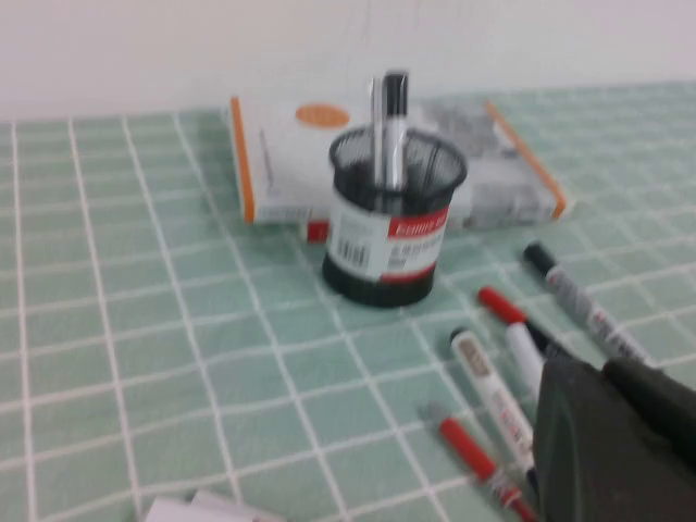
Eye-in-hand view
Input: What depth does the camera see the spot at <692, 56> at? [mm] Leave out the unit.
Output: 845
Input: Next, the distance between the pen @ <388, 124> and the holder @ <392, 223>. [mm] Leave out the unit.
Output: 67
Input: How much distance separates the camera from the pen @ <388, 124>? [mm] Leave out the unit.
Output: 430
